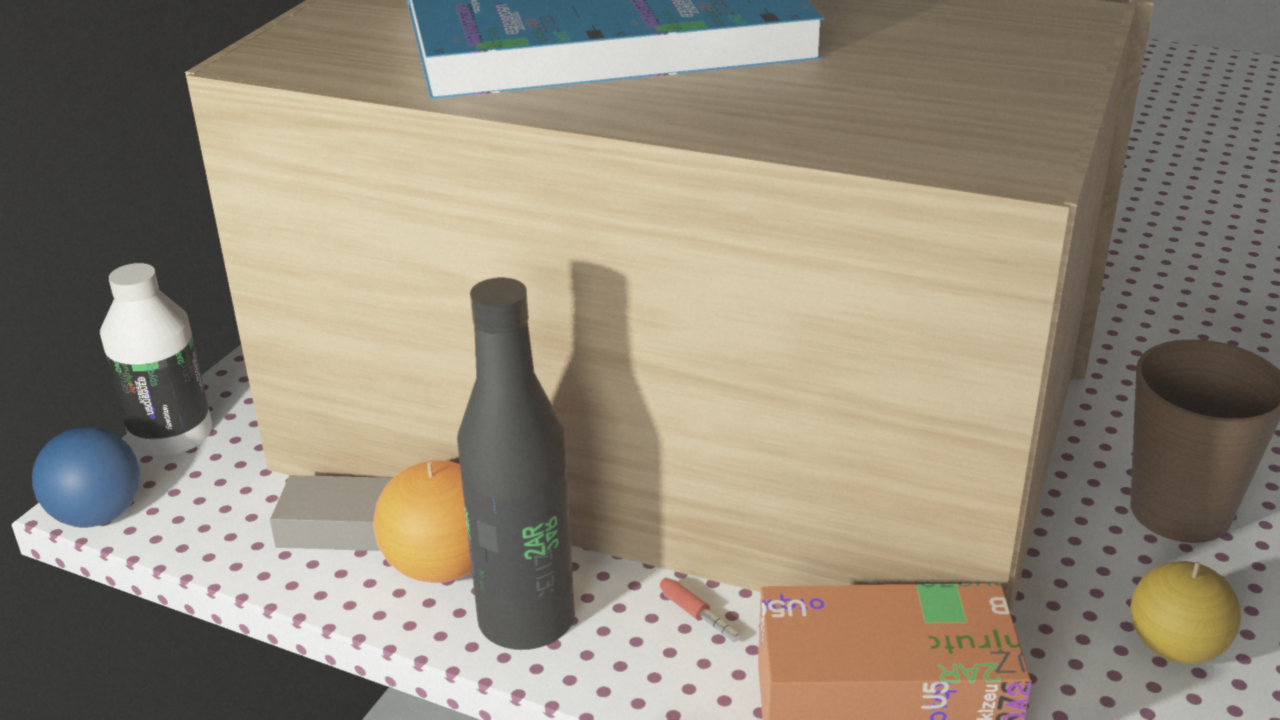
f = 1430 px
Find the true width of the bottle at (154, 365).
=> ~0.057 meters.
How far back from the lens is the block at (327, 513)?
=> ~0.926 meters.
